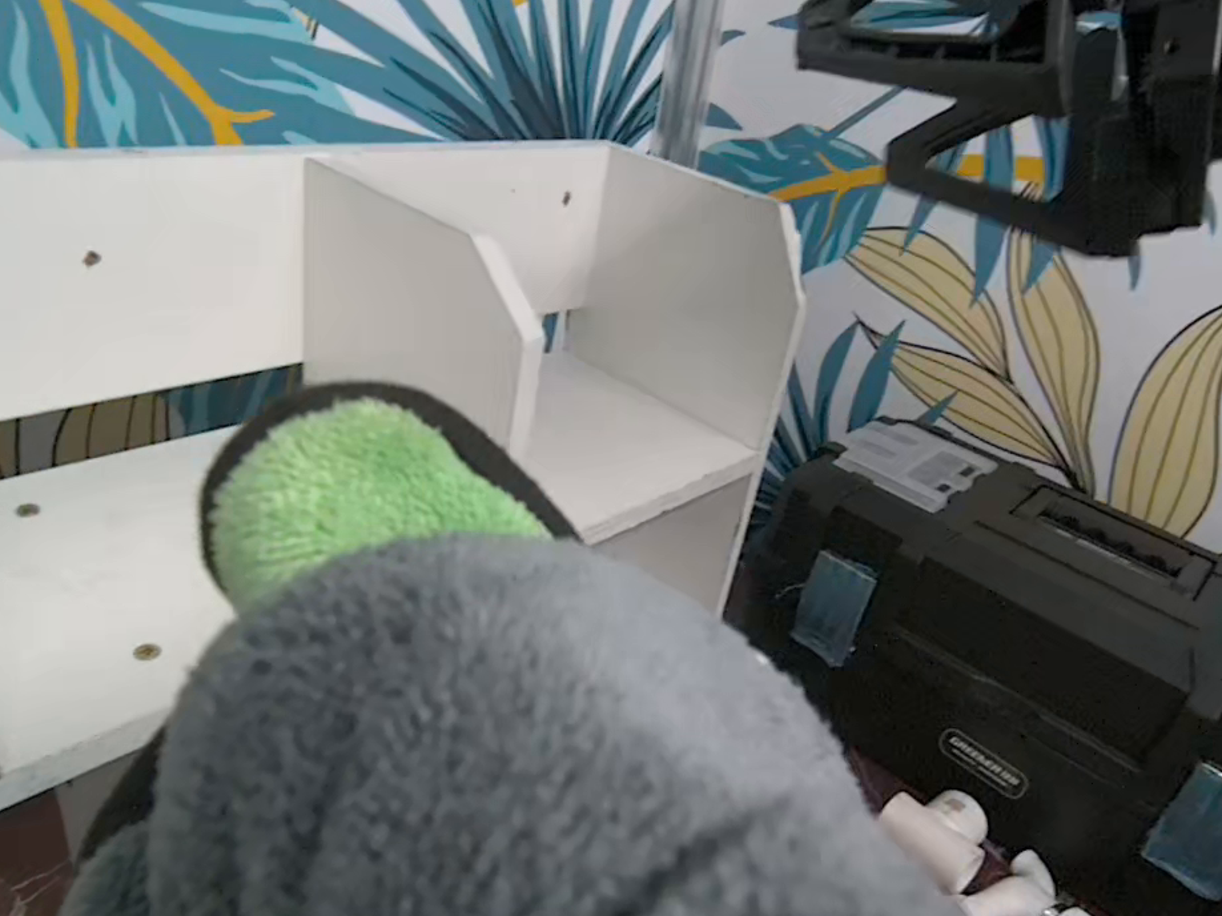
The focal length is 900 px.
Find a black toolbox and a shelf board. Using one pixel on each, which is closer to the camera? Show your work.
Black toolbox: pixel (1190, 732), depth: about 51.1 cm
Shelf board: pixel (622, 459), depth: about 44.7 cm
Depths: 44.7 < 51.1
Answer: shelf board
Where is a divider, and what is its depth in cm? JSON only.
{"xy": [418, 310], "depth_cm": 34.3}
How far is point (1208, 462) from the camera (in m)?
0.648
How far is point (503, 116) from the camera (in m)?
0.724
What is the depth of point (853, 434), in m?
0.699
